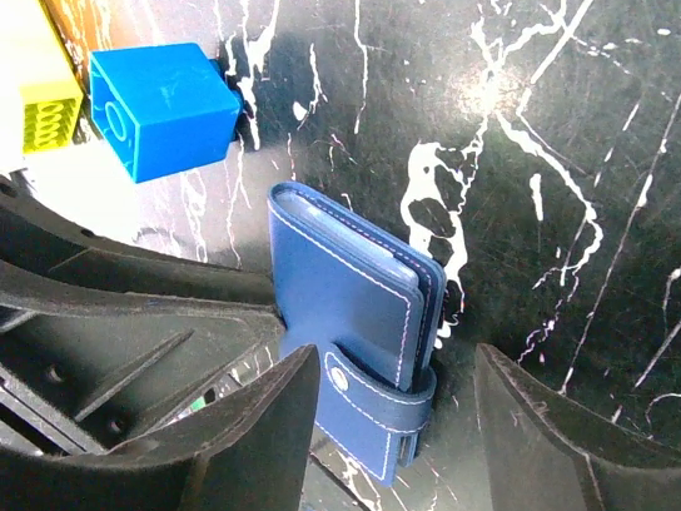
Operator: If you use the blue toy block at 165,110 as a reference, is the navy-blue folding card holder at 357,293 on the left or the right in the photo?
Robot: right
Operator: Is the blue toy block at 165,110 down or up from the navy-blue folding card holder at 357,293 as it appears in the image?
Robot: up
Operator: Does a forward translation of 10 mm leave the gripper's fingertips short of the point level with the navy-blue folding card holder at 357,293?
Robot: Yes
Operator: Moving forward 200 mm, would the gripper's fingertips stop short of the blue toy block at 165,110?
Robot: No
